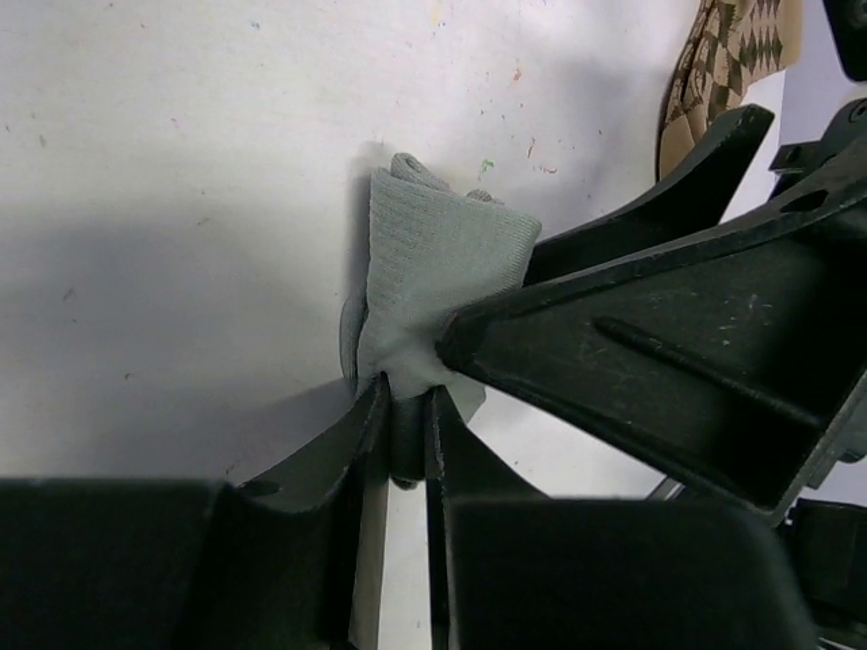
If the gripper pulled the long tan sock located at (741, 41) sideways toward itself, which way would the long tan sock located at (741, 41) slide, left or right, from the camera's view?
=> Left.
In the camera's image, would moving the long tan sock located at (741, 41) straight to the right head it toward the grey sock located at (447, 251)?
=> No.
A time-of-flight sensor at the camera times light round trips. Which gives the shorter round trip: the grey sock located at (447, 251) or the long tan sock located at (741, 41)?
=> The grey sock.
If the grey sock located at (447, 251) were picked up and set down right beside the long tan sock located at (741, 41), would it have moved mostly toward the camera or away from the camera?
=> Away from the camera.
